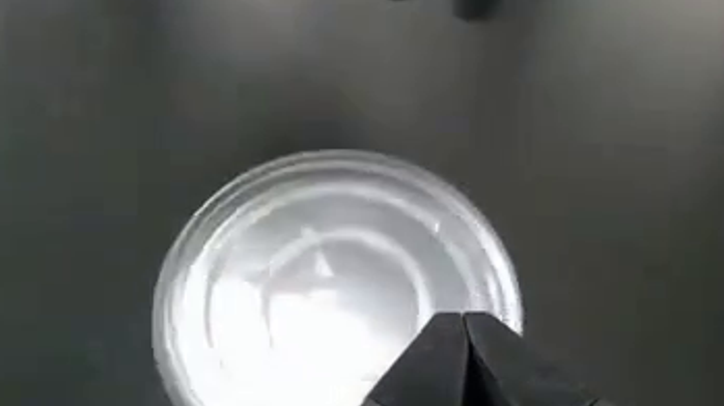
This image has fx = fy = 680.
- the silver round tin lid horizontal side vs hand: left
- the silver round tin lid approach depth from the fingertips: 2.2 inches
